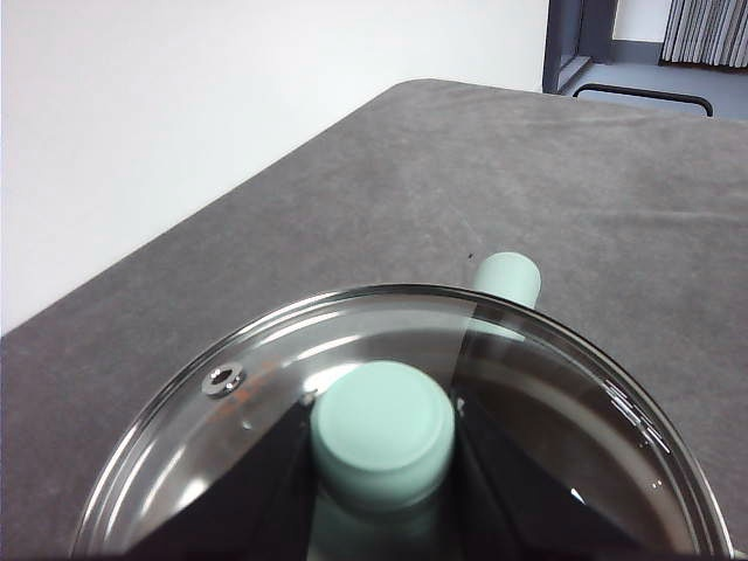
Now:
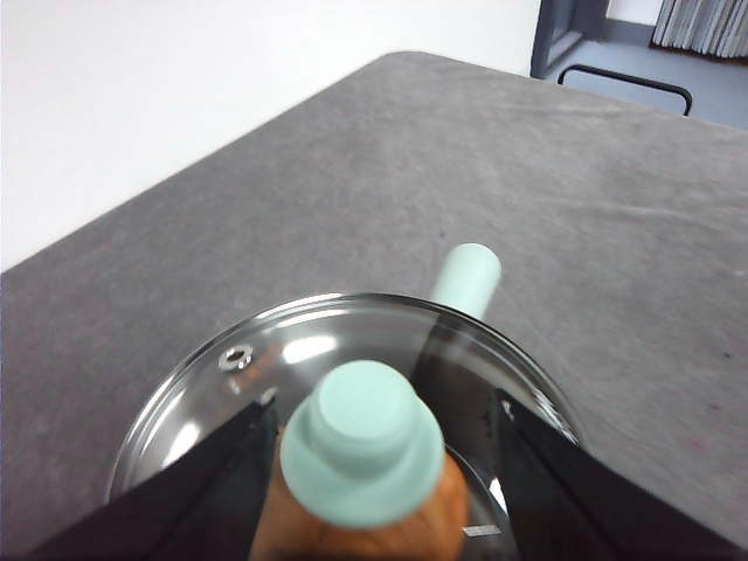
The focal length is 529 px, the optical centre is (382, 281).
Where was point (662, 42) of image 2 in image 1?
[671, 58]
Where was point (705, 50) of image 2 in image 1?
[716, 62]
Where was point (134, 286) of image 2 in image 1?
[151, 331]
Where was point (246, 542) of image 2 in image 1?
on the gripper
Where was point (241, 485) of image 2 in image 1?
on the gripper
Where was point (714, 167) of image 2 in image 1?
out of view
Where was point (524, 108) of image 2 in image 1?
[543, 123]
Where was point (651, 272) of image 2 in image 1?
[704, 279]
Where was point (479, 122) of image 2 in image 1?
[498, 140]
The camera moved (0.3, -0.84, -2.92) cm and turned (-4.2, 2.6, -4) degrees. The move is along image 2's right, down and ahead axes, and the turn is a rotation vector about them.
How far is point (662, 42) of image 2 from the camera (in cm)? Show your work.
In image 1: (671, 58)
Lens distortion: small
With the camera's turn undone = (671, 58) rotated by (4.2, -2.6, 4) degrees = (665, 37)
Parallax in y = 37 − 42 = -5 px, too small to triangulate
Depth ≈ 291.8 cm
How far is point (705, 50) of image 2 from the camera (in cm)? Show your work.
In image 1: (716, 62)
Lens distortion: small
With the camera's turn undone = (716, 62) rotated by (4.2, -2.6, 4) degrees = (709, 46)
Parallax in x = 709 − 705 = 4 px, too small to triangulate
Depth ≈ 278.9 cm
